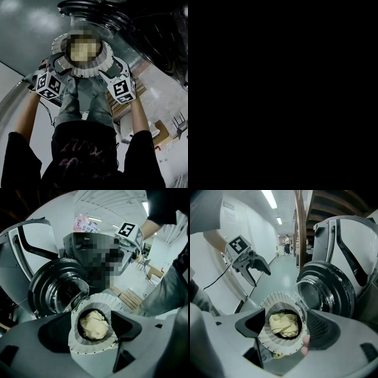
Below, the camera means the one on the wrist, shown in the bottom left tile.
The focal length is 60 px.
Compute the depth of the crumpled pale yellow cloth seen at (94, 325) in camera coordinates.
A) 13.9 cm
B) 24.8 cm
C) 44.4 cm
C
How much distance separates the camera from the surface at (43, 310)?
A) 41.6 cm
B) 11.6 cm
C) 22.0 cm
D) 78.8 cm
C
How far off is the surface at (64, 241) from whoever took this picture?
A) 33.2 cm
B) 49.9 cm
B
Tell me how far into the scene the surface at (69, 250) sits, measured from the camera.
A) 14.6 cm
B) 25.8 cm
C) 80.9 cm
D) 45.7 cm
D
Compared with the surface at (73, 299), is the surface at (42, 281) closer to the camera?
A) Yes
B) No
A
